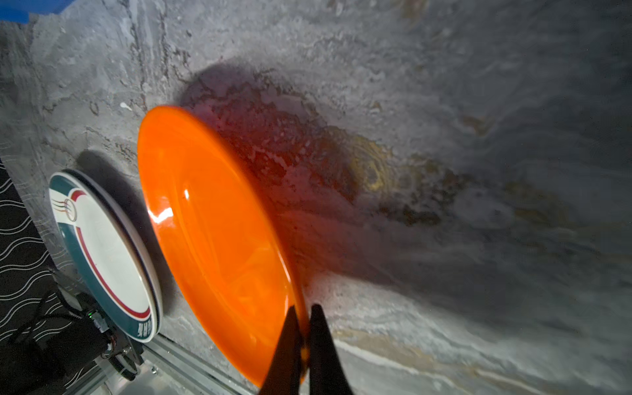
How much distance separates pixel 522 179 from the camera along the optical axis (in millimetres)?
68

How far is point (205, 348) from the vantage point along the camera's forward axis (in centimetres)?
22.5

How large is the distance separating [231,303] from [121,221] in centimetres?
11.2

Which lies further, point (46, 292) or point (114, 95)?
point (46, 292)

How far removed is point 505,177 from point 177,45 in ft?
0.514

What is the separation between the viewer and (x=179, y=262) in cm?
16.6

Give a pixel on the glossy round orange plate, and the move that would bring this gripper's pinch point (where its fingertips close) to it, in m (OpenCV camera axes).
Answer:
(211, 222), offset (-0.059, -0.032, 0.048)

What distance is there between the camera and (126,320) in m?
0.259

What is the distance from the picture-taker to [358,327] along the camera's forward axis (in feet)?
0.381

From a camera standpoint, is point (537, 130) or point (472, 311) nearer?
point (537, 130)

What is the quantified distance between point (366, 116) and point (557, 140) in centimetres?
5.4

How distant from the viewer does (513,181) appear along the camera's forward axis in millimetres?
69

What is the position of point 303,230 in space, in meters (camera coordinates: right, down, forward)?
(-0.001, 0.019, 0.115)

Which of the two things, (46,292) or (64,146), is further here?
(46,292)

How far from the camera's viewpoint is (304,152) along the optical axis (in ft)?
0.332

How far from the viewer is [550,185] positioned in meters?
0.065

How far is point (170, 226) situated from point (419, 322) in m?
0.165

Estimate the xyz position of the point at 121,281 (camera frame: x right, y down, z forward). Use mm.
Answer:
(-213, 98, 257)
